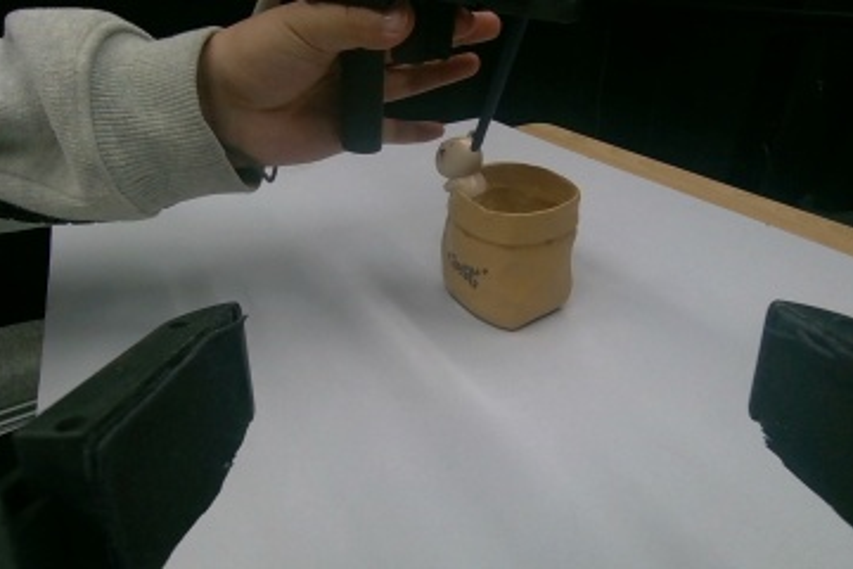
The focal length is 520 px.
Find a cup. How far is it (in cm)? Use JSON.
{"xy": [510, 231], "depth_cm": 27.1}
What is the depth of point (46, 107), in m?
0.247
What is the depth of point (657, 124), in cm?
155.2
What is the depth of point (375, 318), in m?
0.321
